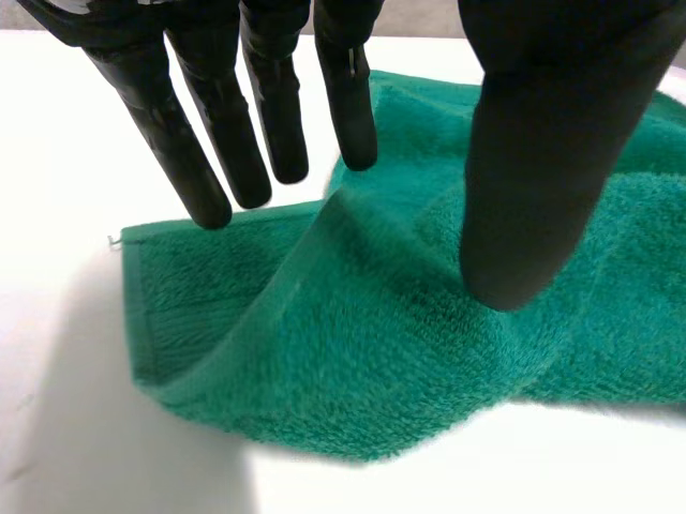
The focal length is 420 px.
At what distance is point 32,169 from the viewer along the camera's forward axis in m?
0.247

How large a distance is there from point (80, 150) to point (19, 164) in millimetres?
34

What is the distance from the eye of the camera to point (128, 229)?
206mm

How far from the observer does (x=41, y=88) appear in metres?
0.353

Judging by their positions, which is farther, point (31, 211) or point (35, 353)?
point (31, 211)

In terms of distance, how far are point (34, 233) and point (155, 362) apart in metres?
0.105

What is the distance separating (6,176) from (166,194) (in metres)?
0.092

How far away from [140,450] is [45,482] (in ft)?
0.081

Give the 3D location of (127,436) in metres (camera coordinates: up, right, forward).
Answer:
(-0.055, -0.068, 0.130)

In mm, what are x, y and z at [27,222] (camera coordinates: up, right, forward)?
(19, -157, 207)

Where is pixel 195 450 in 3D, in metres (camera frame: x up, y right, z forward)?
(-0.059, -0.046, 0.131)

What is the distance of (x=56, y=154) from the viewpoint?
264mm

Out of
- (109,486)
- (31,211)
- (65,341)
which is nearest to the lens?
(109,486)

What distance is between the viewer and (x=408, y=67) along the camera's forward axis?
23.02 inches

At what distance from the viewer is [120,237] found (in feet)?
0.670

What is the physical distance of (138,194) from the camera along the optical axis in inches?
9.33

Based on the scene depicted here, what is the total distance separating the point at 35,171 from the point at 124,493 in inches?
8.30

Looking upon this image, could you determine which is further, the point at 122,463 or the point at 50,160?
the point at 50,160

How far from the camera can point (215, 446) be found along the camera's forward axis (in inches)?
5.23

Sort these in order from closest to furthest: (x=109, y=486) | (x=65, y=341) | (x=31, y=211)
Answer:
(x=109, y=486) → (x=65, y=341) → (x=31, y=211)

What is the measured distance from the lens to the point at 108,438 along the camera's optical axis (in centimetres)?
12.9

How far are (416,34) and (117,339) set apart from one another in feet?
2.335
